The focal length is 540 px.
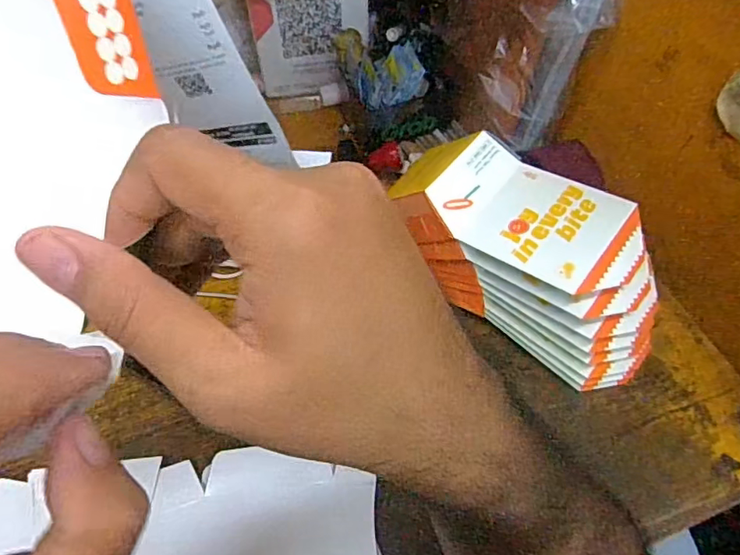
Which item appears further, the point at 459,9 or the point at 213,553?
the point at 459,9

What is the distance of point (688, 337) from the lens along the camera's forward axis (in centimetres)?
53.0

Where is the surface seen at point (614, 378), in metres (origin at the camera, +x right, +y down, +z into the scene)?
(0.222, 0.092, 0.487)

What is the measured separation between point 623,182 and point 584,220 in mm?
159

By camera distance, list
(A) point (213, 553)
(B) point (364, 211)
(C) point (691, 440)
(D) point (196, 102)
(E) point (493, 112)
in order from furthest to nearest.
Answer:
1. (E) point (493, 112)
2. (C) point (691, 440)
3. (A) point (213, 553)
4. (D) point (196, 102)
5. (B) point (364, 211)

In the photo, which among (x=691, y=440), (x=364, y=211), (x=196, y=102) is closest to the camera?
(x=364, y=211)

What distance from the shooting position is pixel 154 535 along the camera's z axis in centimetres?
42.9

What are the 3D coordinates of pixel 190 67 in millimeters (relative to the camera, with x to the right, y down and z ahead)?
(-120, -140, 358)

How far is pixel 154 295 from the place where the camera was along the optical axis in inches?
5.98

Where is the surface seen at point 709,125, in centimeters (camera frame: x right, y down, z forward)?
(28.7, -12.9, 45.4)

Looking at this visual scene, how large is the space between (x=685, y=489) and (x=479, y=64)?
45.8 centimetres

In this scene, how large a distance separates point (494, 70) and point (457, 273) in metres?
0.230

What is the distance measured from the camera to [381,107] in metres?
0.614

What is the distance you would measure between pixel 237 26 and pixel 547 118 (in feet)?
1.320

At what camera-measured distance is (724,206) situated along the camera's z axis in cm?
47.0

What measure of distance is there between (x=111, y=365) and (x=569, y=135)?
583mm

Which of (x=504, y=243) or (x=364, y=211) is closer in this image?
(x=364, y=211)

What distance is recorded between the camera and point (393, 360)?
0.162m

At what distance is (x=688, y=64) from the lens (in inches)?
18.09

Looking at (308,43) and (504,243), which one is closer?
(504,243)

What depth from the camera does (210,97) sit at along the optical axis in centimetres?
38.4

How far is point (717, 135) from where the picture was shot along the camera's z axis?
1.477 ft

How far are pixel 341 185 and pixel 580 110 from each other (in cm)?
51.6
